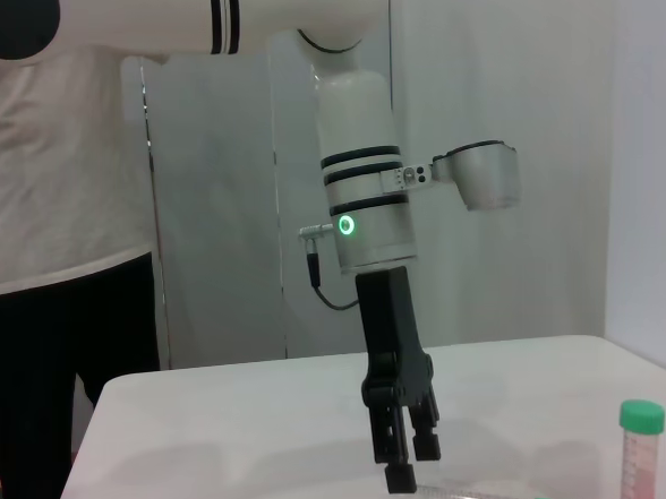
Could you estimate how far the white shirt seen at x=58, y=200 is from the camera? About 1.114m
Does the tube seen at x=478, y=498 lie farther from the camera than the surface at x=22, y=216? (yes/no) No
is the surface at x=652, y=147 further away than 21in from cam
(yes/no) Yes
